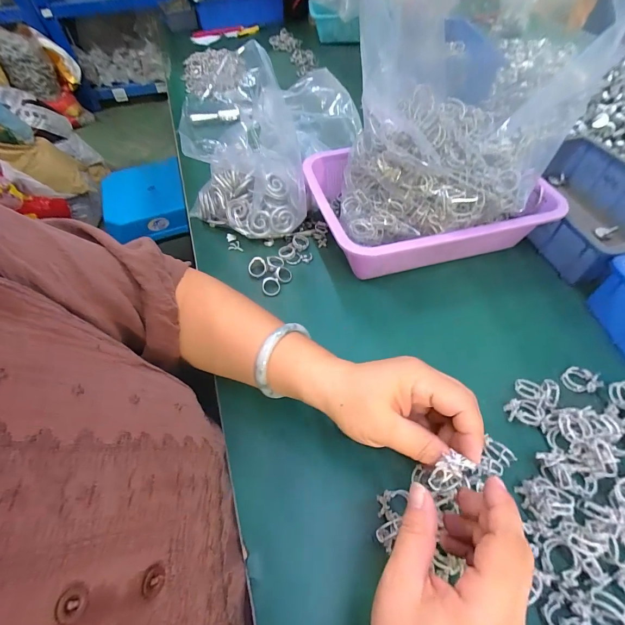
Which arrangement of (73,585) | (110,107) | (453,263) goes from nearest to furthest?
(73,585)
(453,263)
(110,107)

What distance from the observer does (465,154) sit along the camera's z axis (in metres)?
0.357

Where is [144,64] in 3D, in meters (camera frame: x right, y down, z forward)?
(-1.067, -1.571, 2.109)

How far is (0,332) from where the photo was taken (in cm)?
16.2

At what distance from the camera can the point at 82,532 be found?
6.13 inches

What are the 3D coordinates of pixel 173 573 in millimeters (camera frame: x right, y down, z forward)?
(-75, 140, 179)

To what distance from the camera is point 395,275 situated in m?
0.450

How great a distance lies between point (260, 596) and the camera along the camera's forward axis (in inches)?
10.06

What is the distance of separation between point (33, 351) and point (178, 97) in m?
0.876

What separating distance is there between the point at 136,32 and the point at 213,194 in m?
2.371

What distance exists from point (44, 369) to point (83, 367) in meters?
0.021

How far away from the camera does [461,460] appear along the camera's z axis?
0.213m

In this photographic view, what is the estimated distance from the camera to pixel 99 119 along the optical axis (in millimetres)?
2208

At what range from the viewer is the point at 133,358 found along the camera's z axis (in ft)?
0.770

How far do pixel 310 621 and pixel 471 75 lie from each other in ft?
3.694

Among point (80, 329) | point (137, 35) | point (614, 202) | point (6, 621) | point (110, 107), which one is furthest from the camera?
point (110, 107)

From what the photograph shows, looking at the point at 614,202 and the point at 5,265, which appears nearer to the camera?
the point at 5,265

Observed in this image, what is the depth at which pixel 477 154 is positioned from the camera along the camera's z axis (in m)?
0.357

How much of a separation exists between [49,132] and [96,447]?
5.887 ft

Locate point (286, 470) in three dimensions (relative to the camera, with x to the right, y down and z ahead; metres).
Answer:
(-0.025, 0.151, 0.318)

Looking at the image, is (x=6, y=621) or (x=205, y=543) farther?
(x=205, y=543)

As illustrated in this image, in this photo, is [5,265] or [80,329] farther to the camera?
[80,329]

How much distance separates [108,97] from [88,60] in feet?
0.650
